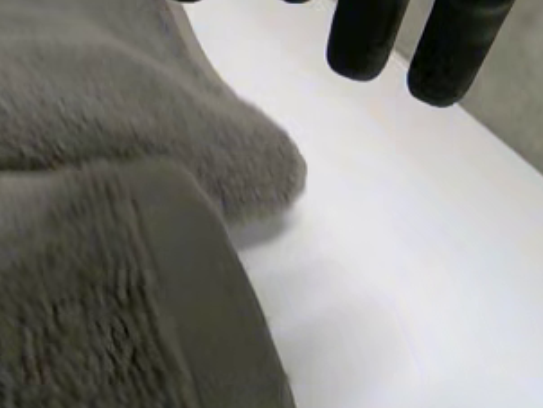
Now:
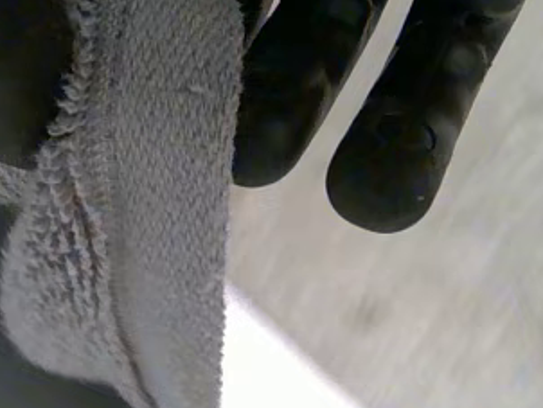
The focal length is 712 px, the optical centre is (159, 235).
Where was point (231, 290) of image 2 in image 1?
[507, 145]
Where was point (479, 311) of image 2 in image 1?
out of view
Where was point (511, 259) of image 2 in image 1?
out of view
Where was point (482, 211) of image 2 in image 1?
out of view
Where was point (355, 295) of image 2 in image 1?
out of view
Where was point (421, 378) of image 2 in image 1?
out of view
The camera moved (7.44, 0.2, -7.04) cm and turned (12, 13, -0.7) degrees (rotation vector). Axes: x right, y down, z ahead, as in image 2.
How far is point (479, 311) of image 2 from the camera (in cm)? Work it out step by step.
In image 1: out of view, so can't triangulate
Depth: about 56.9 cm
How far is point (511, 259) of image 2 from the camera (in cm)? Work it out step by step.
In image 1: out of view, so can't triangulate
Depth: about 55.7 cm
